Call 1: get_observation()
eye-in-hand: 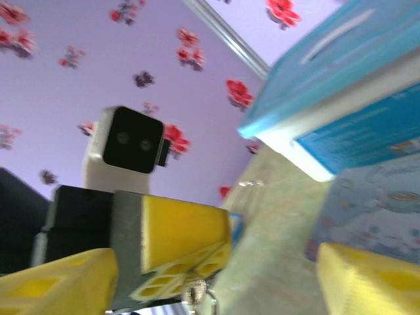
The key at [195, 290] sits 45 millimeters from the gripper's fingertips.
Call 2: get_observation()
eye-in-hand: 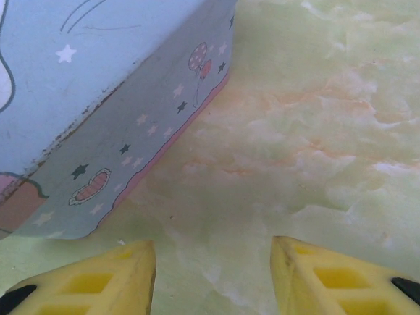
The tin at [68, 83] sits 68 millimeters from the gripper's fingertips.
